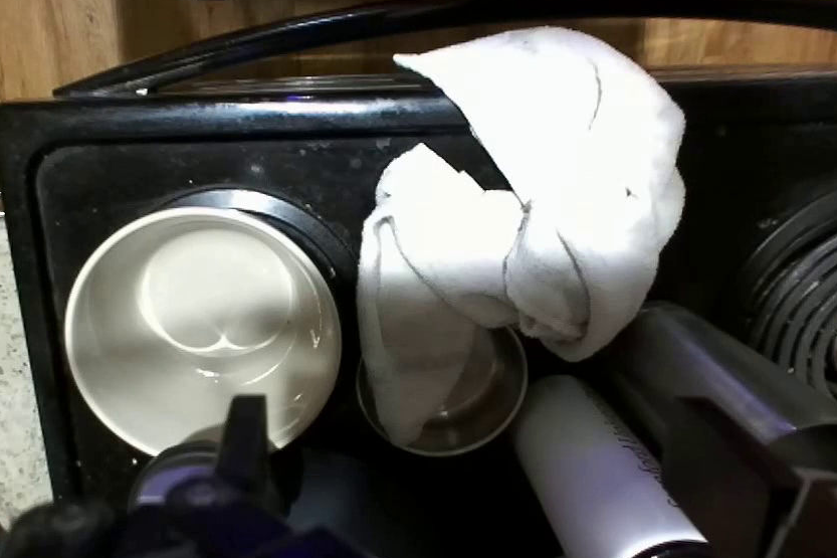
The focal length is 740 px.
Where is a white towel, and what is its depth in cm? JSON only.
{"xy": [571, 198], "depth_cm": 41.3}
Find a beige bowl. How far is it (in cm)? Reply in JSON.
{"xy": [199, 330], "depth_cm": 49.7}
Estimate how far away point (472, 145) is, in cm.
45.8
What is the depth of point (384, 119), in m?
0.452
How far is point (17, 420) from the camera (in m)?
0.587
